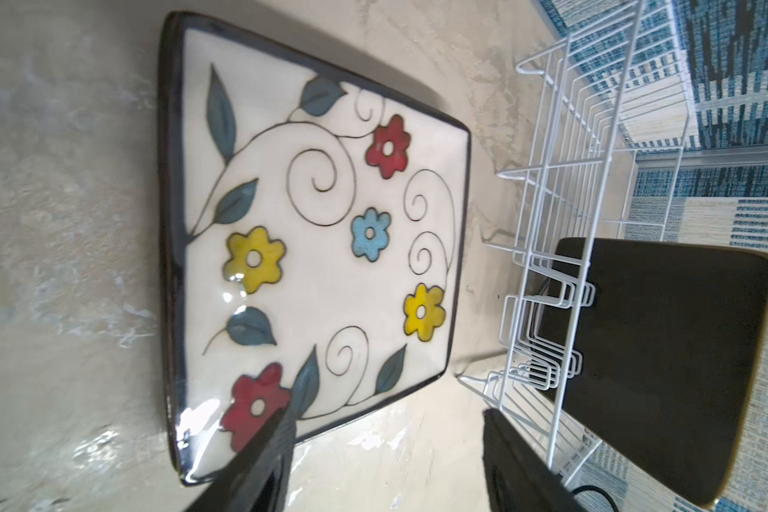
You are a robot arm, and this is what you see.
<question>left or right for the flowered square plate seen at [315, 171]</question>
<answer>left</answer>
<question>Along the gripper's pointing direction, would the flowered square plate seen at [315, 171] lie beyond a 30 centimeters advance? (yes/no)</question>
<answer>no</answer>
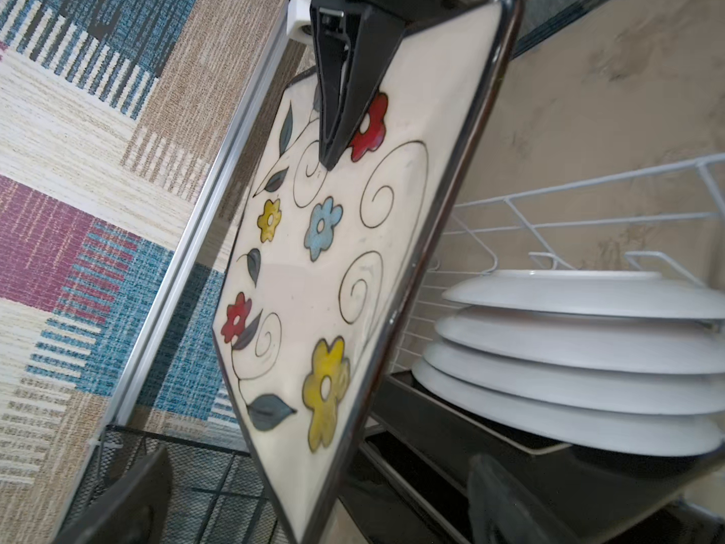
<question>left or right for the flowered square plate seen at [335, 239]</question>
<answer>right</answer>
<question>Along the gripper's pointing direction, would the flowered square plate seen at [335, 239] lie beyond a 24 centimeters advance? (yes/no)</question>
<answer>no</answer>
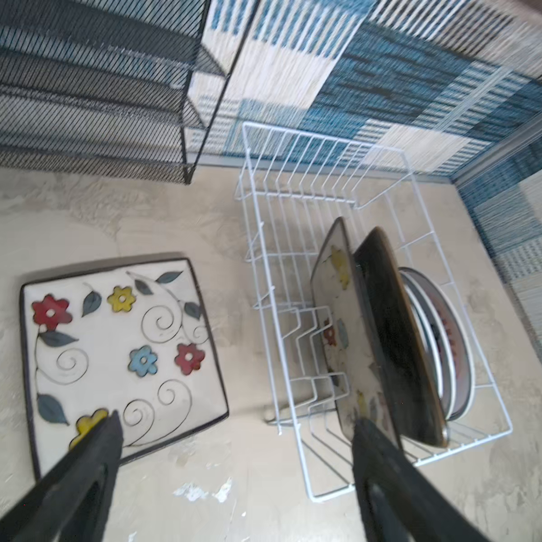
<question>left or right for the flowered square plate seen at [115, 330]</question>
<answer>left</answer>
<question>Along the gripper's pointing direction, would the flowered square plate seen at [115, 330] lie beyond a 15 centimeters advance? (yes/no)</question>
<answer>yes</answer>
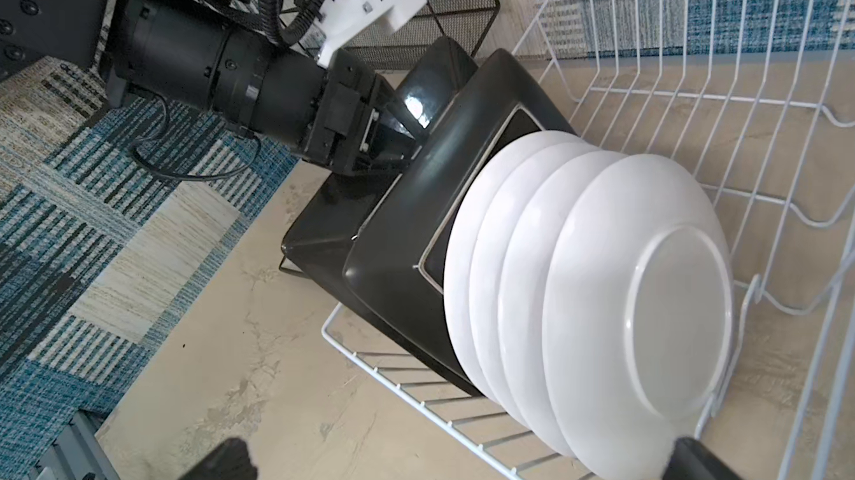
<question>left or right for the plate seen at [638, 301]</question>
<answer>right</answer>
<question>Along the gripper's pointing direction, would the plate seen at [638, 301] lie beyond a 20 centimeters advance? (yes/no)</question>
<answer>no</answer>
